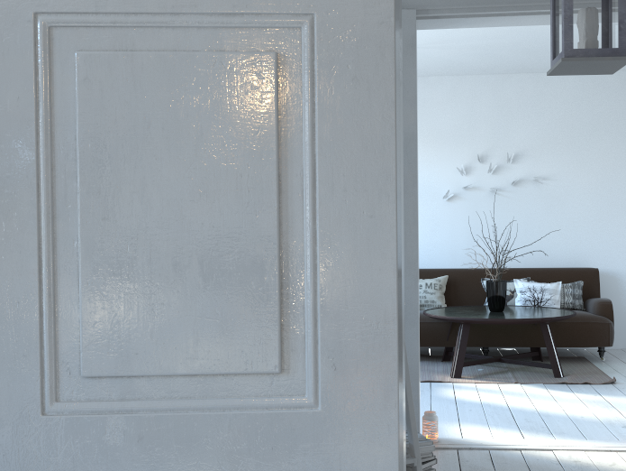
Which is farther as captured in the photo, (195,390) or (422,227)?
(422,227)

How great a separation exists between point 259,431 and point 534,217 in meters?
7.26

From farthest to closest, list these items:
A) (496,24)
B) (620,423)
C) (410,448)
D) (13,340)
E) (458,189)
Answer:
(458,189) > (620,423) > (496,24) > (410,448) > (13,340)

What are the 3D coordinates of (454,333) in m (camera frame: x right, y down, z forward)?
(1.29, 0.89, 7.22)

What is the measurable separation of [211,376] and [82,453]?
0.22 metres

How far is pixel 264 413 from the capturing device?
122 centimetres

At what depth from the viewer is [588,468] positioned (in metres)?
3.85

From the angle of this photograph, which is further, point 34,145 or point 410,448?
point 410,448

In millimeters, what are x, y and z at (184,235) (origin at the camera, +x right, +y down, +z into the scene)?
(-195, 0, 1223)

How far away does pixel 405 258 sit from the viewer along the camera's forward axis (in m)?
4.21

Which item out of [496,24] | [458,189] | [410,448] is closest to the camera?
[410,448]

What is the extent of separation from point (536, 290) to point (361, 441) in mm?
6626

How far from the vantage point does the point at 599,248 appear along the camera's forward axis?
799cm

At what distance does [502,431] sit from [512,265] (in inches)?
145

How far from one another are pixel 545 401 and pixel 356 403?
463 centimetres

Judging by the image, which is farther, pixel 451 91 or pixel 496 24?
pixel 451 91

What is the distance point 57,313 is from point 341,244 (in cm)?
45

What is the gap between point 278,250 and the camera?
123 cm

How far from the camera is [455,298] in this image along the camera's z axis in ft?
25.9

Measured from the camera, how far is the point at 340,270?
123 centimetres

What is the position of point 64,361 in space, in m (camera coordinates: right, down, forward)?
(-0.38, 0.19, 1.23)

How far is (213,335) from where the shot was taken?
4.01 ft

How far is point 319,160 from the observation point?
123cm
